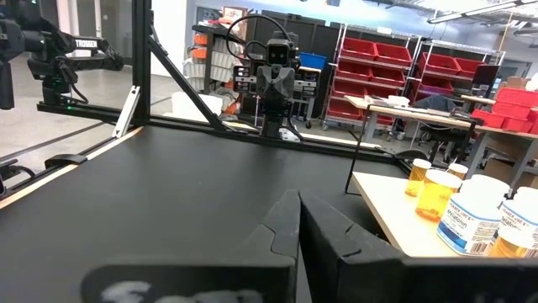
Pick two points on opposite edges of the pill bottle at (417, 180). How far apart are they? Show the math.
Real span ≈ 6.3 cm
Edges: (413, 196), (423, 160)
Apparent span = √((423 - 413)² + (196 - 160)²) = 37 px
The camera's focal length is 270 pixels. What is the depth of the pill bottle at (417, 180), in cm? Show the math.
Distance = focal length · real span / apparent span = 270 · 6.3 / 37 = 46.0 cm
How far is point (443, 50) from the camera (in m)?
4.373
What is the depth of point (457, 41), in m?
4.327
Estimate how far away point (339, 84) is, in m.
4.328
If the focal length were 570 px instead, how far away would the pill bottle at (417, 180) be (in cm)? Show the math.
Distance = focal length · real span / apparent span = 570 · 6.3 / 37 = 97.1 cm
